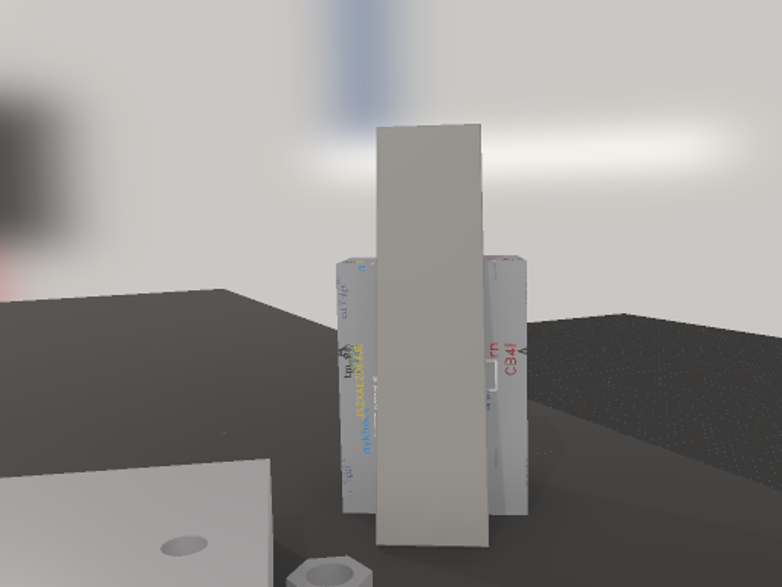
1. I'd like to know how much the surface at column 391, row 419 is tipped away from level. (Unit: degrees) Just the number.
76
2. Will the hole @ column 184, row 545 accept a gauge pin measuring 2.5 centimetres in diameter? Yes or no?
no
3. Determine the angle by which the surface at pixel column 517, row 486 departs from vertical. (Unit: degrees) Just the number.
0
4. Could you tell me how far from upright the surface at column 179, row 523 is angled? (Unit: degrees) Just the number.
90
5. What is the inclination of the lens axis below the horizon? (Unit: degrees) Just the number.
6
